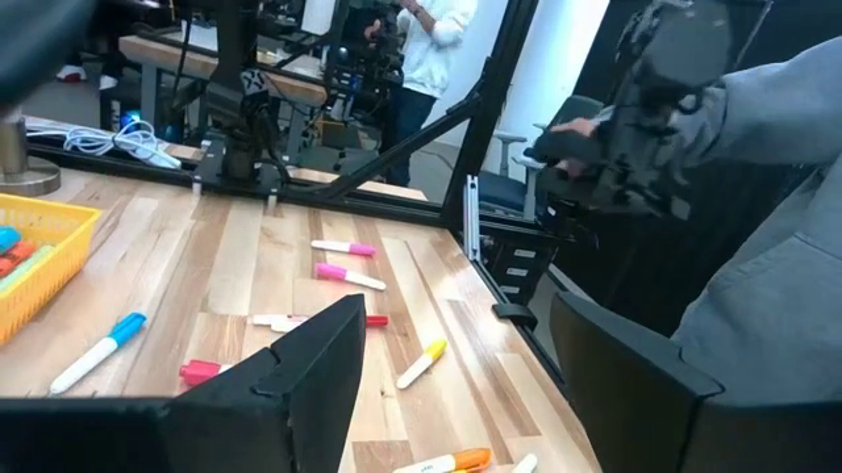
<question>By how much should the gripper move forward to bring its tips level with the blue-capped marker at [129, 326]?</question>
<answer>20.5 centimetres</answer>
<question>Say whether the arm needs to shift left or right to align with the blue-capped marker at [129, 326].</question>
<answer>left</answer>
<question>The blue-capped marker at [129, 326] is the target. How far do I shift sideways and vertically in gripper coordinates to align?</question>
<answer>25.3 centimetres to the left, 13.0 centimetres down</answer>
